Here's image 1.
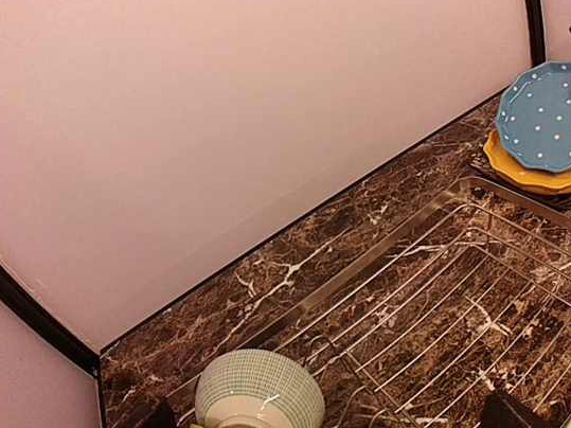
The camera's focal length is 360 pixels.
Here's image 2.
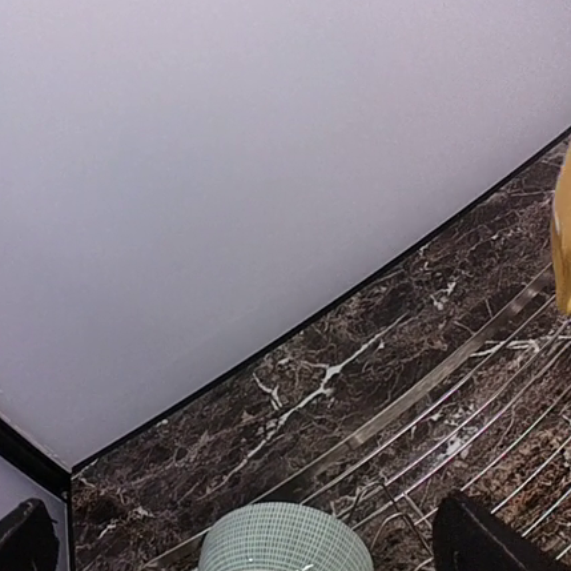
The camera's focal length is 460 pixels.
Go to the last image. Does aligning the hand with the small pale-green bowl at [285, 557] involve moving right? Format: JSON {"value": true}
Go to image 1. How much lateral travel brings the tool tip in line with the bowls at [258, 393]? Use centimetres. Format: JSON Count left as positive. {"left_cm": 4.9}
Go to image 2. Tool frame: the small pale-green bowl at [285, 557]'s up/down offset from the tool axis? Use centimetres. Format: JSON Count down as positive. {"down_cm": 13.1}
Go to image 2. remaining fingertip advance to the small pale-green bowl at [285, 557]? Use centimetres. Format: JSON {"value_cm": 7.3}
